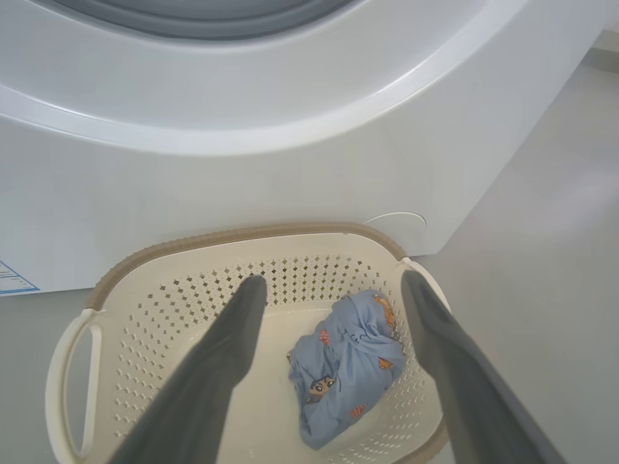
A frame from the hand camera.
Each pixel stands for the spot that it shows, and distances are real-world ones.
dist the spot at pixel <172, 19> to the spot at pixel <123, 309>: 241 mm
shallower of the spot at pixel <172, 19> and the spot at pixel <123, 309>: the spot at pixel <172, 19>
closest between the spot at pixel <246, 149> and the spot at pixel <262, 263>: the spot at pixel <246, 149>
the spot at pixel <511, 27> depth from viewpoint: 209 mm
